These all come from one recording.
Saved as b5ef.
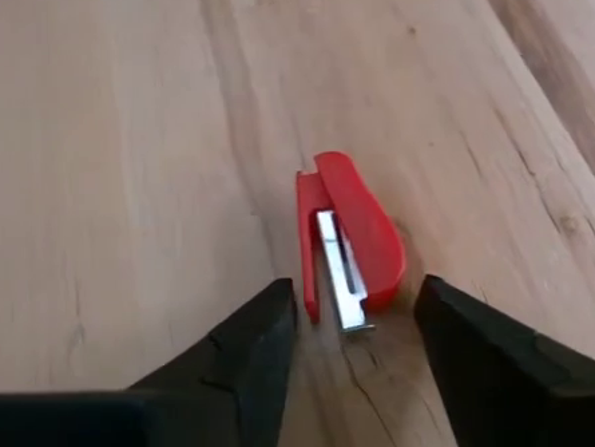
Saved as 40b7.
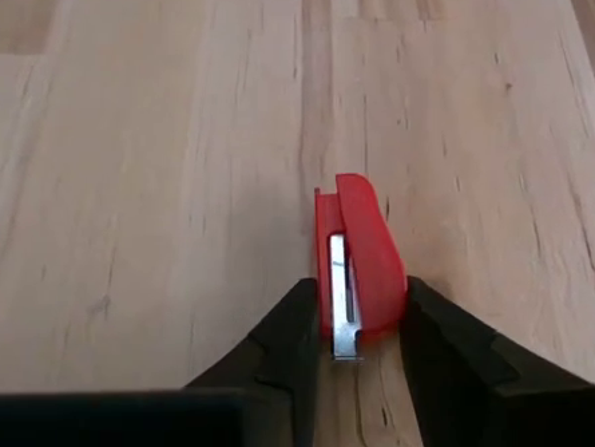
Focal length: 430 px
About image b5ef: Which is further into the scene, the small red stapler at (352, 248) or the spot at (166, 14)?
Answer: The more distant is the spot at (166, 14).
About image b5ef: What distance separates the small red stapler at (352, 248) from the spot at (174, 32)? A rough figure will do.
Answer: 9 cm
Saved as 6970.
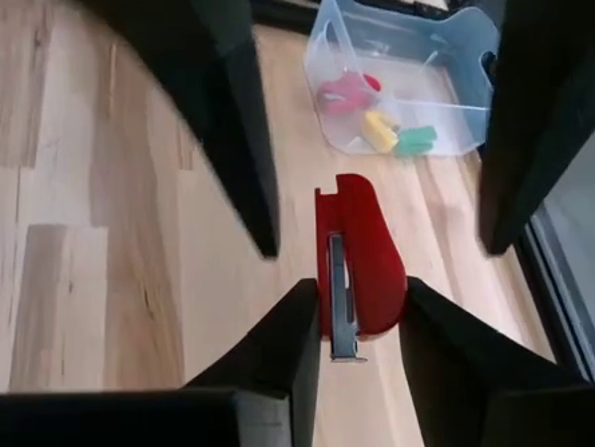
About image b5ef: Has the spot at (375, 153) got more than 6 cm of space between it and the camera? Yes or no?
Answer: Yes.
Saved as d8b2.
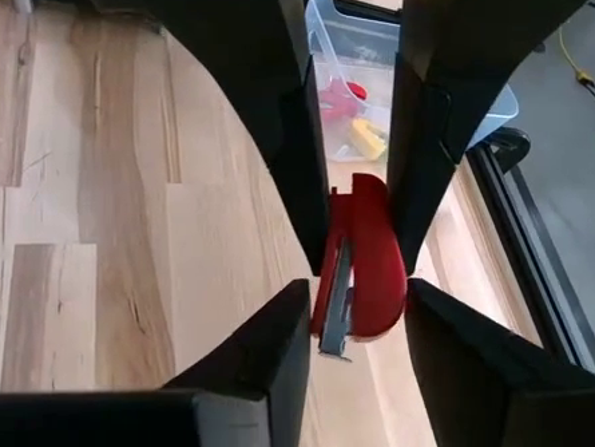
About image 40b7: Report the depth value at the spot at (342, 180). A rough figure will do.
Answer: Roughly 10 cm.
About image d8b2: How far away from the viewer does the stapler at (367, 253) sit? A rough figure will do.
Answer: Roughly 10 cm from the viewpoint.
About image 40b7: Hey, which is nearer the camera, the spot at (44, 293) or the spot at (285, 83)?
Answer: The spot at (44, 293) is closer to the camera.
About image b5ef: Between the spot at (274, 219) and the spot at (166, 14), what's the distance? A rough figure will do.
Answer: roughly 8 cm
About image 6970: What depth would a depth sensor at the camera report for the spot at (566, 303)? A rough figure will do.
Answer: Looks like 38 cm.
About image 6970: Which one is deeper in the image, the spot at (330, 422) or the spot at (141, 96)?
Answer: The spot at (141, 96), it's more distant.
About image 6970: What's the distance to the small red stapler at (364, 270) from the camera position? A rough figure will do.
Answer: I'd estimate 10 cm.
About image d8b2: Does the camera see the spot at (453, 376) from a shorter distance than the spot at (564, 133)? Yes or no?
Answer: Yes.
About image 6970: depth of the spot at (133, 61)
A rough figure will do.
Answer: Estimated at 35 cm.
